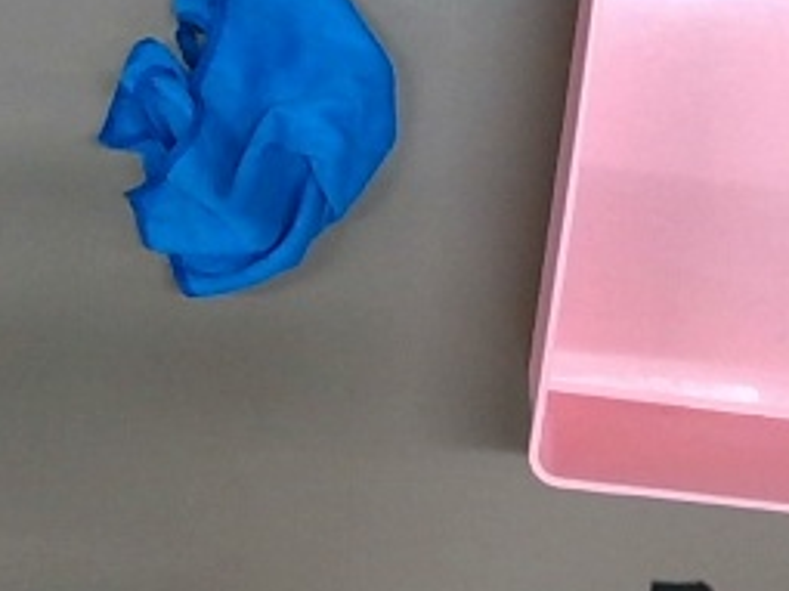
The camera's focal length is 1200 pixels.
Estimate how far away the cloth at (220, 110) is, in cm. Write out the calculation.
True span ≈ 13.2 cm
Edge pixels: (133, 47), (352, 204)
Span in pixels = sqrt((352 - 133)^2 + (204 - 47)^2) = 269 px
Depth = focal length * true span / span in pixels = 1200 * 13.2 / 269 = 58.9 cm
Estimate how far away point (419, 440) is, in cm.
62.2
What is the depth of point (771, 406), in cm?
61.1
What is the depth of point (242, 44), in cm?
57.5
